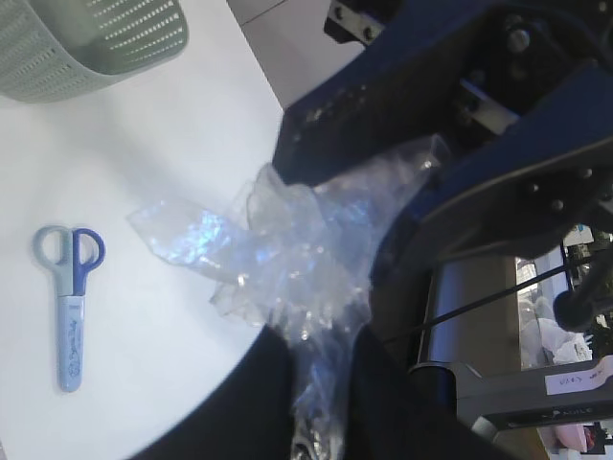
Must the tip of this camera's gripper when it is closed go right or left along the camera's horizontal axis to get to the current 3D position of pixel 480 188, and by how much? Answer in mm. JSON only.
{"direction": "right", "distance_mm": 42}

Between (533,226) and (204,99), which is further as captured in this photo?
(204,99)

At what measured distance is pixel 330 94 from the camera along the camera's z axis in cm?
12.3

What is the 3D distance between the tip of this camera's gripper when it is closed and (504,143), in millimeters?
70

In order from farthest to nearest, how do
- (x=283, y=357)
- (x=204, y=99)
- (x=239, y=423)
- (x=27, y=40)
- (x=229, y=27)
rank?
1. (x=229, y=27)
2. (x=204, y=99)
3. (x=27, y=40)
4. (x=283, y=357)
5. (x=239, y=423)

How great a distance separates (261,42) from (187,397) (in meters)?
1.006

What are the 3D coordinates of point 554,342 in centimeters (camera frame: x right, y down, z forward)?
(86.5, 45.0, 166.7)

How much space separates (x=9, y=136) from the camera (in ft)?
1.161

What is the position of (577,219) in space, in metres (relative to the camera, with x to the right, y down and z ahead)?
(0.080, 0.002, 0.141)

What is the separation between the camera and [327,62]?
118.9 cm

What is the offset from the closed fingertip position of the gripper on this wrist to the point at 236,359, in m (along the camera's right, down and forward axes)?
(-0.077, 0.122, 0.377)

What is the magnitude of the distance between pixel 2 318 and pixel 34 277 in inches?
1.41

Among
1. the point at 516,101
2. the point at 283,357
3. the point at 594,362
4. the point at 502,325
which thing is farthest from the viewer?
the point at 502,325

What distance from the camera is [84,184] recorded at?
0.398m

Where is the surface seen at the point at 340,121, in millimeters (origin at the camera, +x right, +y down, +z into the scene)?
(9, -25, 126)

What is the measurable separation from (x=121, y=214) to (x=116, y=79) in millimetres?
124

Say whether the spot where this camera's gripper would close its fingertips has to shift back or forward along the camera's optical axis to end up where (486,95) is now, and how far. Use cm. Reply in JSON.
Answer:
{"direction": "forward", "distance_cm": 3.4}

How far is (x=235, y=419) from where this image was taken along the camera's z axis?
0.072m

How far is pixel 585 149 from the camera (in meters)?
0.119

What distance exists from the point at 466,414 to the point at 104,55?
477 mm

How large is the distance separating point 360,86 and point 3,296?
309 millimetres

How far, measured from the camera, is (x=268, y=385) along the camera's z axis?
0.268 ft

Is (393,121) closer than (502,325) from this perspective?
Yes

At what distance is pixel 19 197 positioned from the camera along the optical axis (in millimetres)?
348

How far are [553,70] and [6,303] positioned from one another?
347mm

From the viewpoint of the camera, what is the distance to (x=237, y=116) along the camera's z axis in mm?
615

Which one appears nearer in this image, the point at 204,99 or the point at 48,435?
the point at 48,435
